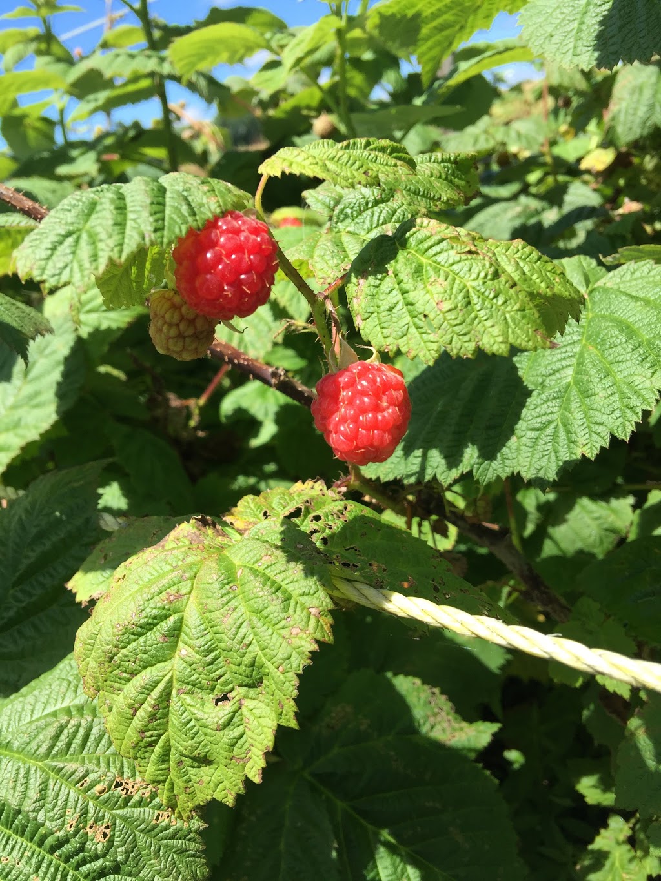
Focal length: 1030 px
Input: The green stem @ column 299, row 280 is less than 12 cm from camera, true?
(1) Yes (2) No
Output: (2)
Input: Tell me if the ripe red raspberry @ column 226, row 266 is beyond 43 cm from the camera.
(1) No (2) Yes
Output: (1)
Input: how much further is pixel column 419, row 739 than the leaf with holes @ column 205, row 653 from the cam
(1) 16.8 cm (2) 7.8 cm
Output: (2)
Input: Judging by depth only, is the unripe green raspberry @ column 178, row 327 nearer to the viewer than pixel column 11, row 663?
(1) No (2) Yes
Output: (2)
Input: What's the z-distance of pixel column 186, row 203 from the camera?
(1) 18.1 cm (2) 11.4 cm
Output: (1)
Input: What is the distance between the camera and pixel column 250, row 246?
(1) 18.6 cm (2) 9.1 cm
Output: (1)
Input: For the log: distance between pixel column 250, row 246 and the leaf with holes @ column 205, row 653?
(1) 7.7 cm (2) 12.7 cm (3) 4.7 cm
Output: (1)
